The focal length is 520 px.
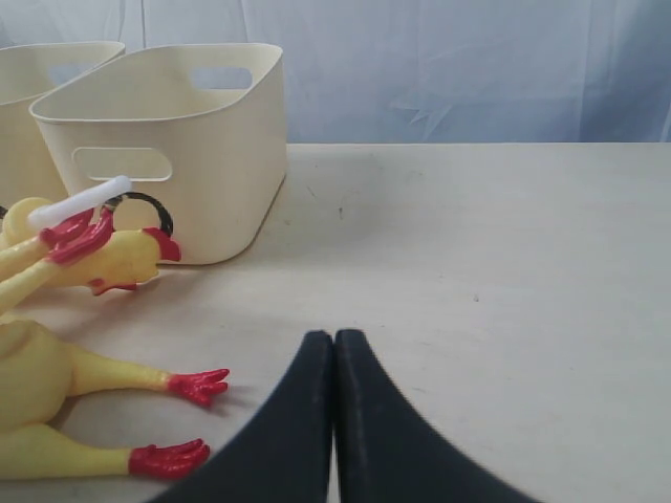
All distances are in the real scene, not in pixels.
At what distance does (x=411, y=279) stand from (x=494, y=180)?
206mm

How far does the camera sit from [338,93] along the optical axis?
79.2 cm

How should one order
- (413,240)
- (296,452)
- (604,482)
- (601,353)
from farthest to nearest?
1. (413,240)
2. (601,353)
3. (604,482)
4. (296,452)

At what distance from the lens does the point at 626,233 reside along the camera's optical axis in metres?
0.472

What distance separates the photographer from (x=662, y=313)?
38.0cm

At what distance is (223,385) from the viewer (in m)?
0.329

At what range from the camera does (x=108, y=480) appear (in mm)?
293

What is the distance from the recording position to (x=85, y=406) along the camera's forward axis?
33.9cm

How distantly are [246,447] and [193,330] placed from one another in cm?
34.0

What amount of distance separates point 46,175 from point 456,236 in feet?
1.251

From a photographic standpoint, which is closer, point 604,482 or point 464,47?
point 604,482

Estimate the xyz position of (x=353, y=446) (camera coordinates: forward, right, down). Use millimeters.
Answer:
(74, 3, 31)

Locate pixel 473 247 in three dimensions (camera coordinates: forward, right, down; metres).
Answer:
(0.467, 0.126, 0.015)

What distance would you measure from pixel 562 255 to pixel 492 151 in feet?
0.744

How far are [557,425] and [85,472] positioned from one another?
0.271 m

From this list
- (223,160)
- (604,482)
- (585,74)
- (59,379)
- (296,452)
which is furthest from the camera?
(585,74)

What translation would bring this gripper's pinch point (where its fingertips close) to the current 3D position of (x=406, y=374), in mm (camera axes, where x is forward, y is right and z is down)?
(226, 49, 64)

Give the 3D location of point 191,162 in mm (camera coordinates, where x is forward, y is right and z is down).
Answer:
(400, -110, -52)

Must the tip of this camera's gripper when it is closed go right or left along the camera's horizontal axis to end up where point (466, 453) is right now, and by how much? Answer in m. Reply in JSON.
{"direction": "right", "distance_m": 0.075}

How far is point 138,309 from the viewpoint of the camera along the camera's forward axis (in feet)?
1.379

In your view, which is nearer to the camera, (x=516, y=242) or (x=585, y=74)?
(x=516, y=242)

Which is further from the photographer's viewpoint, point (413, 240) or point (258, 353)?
point (413, 240)

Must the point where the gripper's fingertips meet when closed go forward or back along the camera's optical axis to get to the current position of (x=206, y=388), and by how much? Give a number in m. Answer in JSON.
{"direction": "forward", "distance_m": 0.211}

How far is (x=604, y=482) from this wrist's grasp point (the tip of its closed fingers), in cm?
23.5

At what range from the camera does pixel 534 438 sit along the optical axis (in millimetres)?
301

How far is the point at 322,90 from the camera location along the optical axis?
0.795m

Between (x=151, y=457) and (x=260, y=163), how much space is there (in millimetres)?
275
